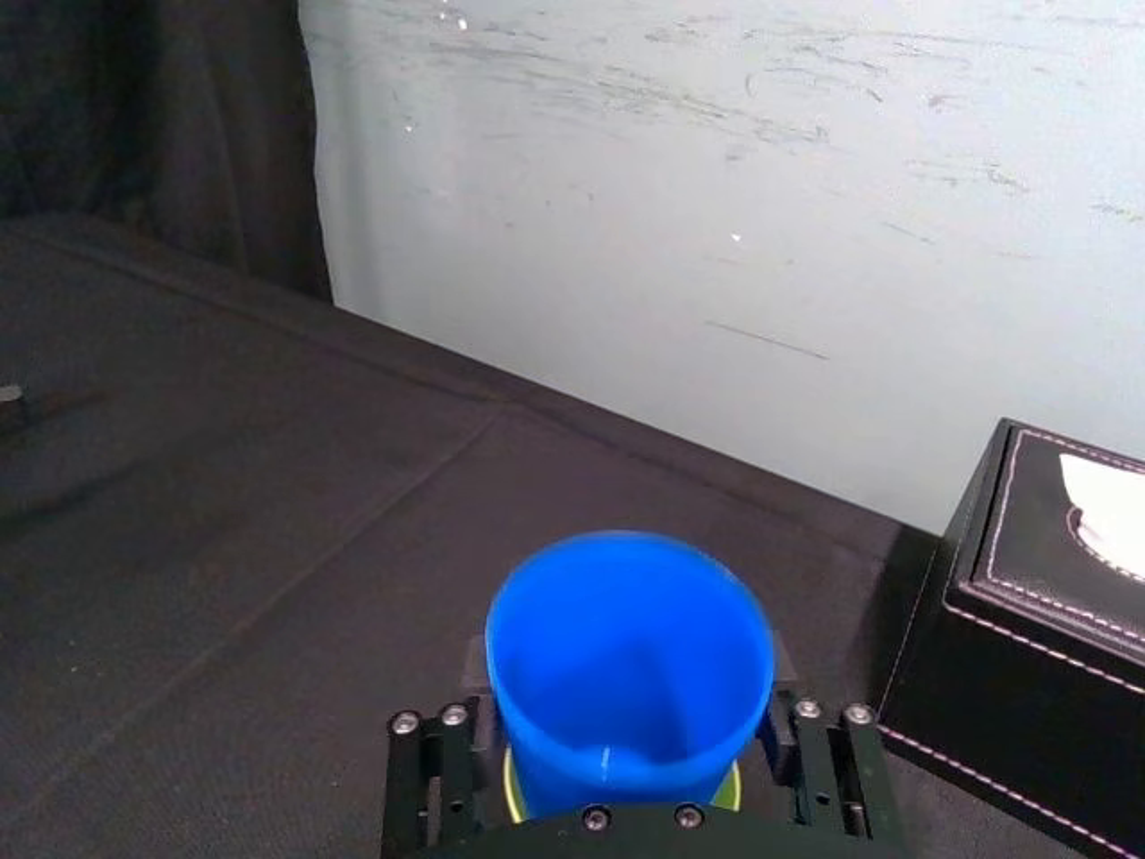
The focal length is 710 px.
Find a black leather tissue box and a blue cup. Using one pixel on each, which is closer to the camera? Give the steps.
Black leather tissue box: at (1015, 689), depth ≈ 24.0 cm
Blue cup: at (630, 654), depth ≈ 19.0 cm
Depths: 19.0 < 24.0
Closer to the camera: blue cup
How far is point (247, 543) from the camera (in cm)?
35.9
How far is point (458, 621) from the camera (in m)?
0.328
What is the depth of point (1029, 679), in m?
0.234
